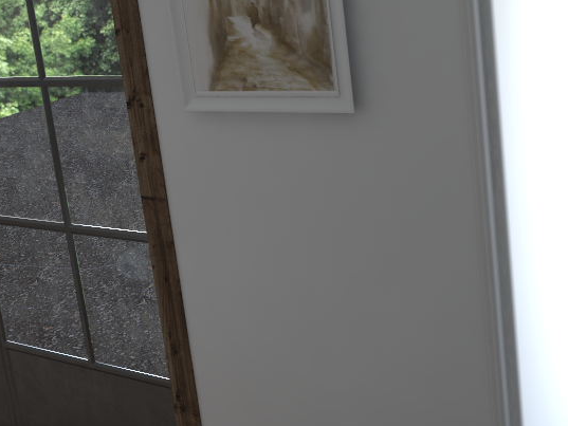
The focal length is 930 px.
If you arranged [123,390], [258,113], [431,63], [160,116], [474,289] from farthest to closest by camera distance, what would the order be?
[123,390] > [160,116] > [258,113] > [474,289] > [431,63]

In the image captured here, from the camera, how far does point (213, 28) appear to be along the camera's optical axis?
1971mm

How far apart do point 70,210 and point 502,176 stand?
135 centimetres

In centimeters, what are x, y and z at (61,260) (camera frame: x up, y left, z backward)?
(-14, 65, -274)

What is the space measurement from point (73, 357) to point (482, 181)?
5.10ft

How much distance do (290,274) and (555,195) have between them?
0.59 m

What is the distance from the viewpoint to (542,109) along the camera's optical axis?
75.9 inches

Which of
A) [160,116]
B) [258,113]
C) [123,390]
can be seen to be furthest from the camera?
[123,390]

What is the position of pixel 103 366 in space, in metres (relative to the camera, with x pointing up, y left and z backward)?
(-0.45, 0.53, -2.78)

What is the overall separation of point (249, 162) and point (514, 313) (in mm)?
634

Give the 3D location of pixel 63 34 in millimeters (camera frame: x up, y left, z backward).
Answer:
(477, 590, -2442)

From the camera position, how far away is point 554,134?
6.58 ft

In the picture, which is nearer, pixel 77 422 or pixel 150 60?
pixel 150 60

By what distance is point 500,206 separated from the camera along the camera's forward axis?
179cm

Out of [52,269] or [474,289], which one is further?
[52,269]

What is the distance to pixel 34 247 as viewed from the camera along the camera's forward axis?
279 centimetres

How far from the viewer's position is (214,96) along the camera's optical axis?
6.66 ft

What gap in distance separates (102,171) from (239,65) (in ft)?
2.37

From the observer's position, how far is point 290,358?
7.17 feet

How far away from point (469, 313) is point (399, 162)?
1.07 feet

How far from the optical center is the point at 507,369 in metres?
1.90

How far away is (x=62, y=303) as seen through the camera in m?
2.80

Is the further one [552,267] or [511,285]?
[552,267]
